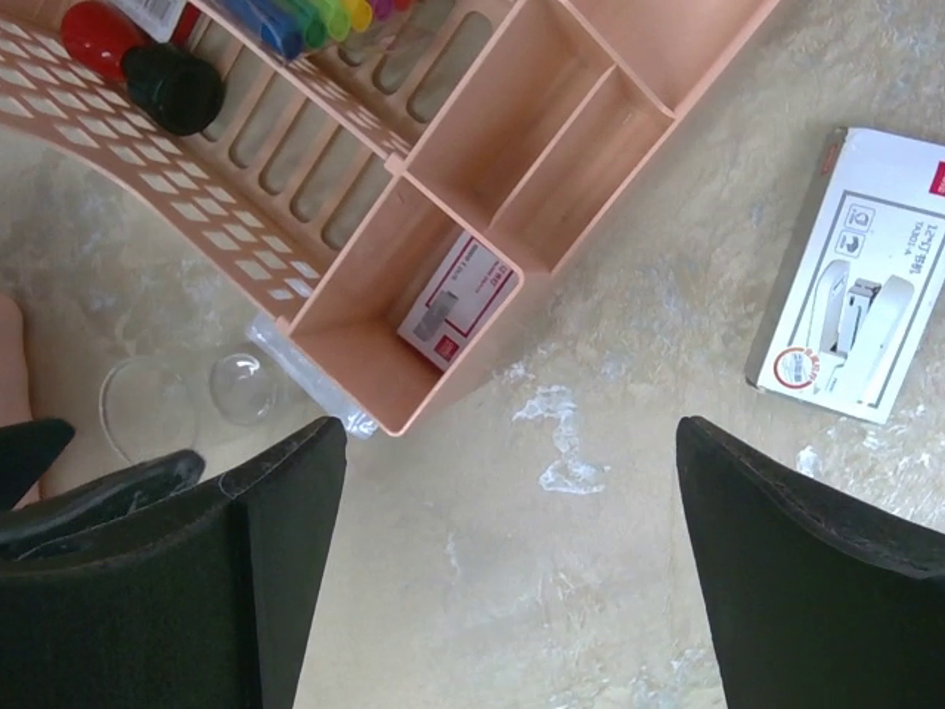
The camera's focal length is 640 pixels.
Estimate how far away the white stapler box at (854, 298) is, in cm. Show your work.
True size ≈ 10.8 cm
Opposite edges: (815, 404), (915, 139)
Apparent size = √((915 - 815)² + (404 - 139)²) = 283 px
Depth = focal length · true size / apparent size = 640 · 10.8 / 283 = 24.4 cm
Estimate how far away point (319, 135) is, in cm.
33.1
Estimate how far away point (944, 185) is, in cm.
24.1
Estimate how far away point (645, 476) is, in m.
0.320
